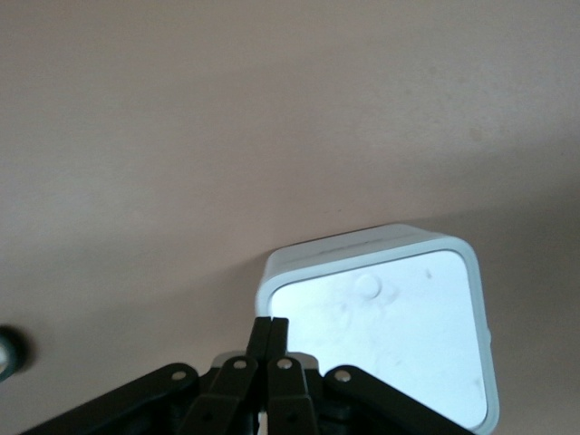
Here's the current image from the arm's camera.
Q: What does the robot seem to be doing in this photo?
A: It seems to be reaching for or handling a pale, box-like object with rounded corners.
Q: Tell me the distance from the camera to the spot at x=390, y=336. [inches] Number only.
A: 9.1
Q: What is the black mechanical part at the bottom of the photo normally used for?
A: Gripping and holding things
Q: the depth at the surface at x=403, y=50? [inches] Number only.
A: 12.8
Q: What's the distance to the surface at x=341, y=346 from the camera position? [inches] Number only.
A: 9.0
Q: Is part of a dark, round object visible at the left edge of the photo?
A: Yes, at the lower left
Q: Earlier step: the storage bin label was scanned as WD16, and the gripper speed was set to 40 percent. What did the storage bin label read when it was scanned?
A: WD16
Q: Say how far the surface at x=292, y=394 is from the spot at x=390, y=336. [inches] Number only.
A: 5.9
